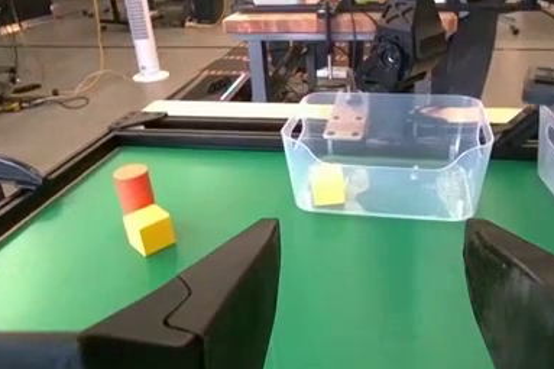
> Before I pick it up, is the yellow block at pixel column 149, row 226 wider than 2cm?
yes
